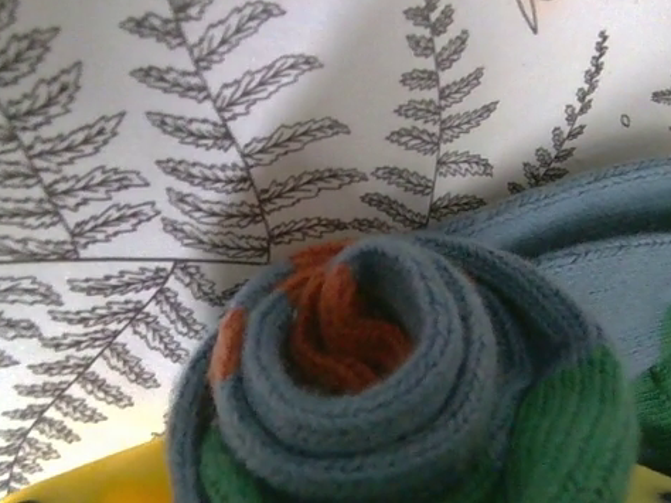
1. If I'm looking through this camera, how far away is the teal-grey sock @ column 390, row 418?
Roughly 5.9 cm from the viewpoint.
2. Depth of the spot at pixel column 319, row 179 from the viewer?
Close to 7.6 cm.
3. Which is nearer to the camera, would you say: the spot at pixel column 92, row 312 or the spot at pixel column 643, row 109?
It looks like the spot at pixel column 92, row 312 is nearer.
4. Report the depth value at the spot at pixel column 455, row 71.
The spot at pixel column 455, row 71 sits about 7.7 cm away.
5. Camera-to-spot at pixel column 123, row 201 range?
6.6 cm, roughly.
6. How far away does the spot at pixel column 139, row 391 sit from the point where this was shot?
It's about 8.1 cm away.
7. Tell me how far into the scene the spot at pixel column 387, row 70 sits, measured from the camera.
I'd estimate 7.2 cm.
